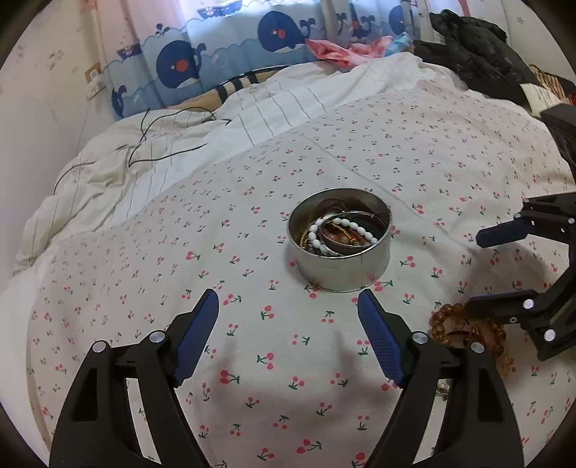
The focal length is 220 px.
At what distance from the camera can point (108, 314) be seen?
8.70 inches

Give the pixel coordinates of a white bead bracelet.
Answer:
[342, 230]

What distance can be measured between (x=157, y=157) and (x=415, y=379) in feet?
2.423

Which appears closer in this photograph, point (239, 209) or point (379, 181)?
point (379, 181)

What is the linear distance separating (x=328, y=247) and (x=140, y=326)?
0.759 feet

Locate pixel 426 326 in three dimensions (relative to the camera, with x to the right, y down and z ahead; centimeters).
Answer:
(11.4, 7.5, 14.4)

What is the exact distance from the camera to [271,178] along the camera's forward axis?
343mm

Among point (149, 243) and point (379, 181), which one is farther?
point (149, 243)

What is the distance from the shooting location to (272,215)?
29.0cm

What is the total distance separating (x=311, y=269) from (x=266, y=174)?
213mm

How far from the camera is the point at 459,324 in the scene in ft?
0.435

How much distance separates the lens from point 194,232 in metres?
0.294

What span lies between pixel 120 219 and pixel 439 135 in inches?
27.62

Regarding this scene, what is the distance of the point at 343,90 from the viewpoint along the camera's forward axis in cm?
54.3

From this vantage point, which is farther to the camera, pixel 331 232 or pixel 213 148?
pixel 213 148

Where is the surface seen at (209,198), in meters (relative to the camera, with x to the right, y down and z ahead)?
(-0.127, -0.061, 0.350)

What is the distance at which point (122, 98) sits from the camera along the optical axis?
61.2cm

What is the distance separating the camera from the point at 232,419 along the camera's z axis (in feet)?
0.423
